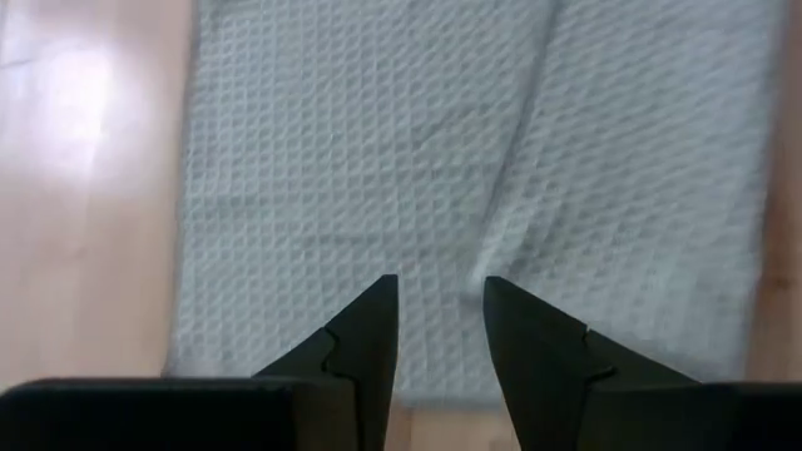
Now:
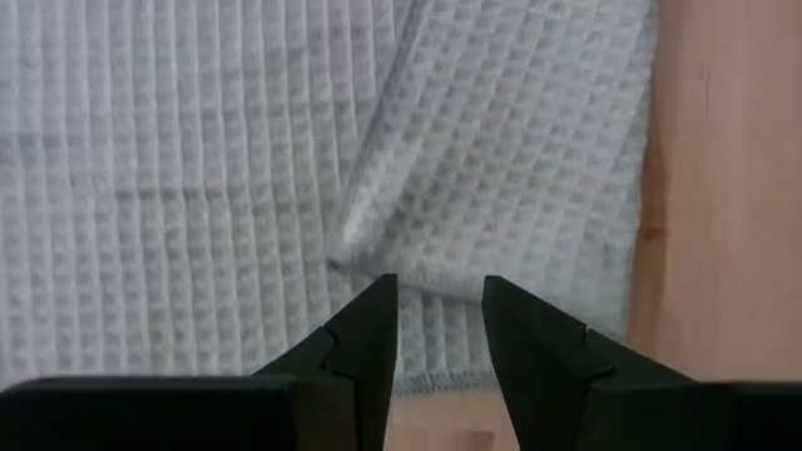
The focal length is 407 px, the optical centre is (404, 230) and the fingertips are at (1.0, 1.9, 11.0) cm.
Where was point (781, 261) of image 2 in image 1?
out of view
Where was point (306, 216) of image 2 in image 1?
[444, 258]
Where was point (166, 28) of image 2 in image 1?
[339, 114]
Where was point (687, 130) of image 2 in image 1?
out of view
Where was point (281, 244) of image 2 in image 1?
[423, 280]
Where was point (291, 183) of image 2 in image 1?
[431, 233]
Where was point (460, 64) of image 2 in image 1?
[574, 130]
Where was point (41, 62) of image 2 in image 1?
[259, 145]
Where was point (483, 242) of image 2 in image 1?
[595, 287]
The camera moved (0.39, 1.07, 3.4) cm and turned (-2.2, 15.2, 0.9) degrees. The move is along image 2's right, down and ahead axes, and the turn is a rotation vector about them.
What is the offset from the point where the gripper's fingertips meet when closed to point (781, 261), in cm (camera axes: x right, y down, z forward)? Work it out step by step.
In image 1: out of view, so can't triangulate
Estimated depth ~ 14.6 cm
Right of the camera ~ 13.7 cm
Down from the camera ~ 1.1 cm
From the fingertips = (right, down, depth) - fingertips = (13.7, 1.1, 14.6) - (1.0, 1.9, 11.0) = (12.7, -0.8, 3.6) cm
Between the fingers? no
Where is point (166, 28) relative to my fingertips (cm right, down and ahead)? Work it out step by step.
In image 1: (339, 114)
Lens distortion: small
With the camera's turn undone = (339, 114) rotated by (2.2, -15.2, -0.9) degrees = (217, 88)
Shift in y = 88 - 28 = 60 px
Pixels from centre = 88 - 230 = -142 px
Depth = (focal length * move down - pixels from centre * move ahead) / shift = (407 * 1.07 - (-142) * 3.4) / 60 = (435.49 - (-482.8)) / 60 = 918.29 / 60 = 15.3 cm
Right of the camera ~ -9.1 cm
Down from the camera ~ -7.7 cm
From the fingertips = (right, down, depth) - fingertips = (-9.1, -7.7, 15.3) - (1.0, 1.9, 11.0) = (-10.1, -9.6, 4.3) cm
Between the fingers? no
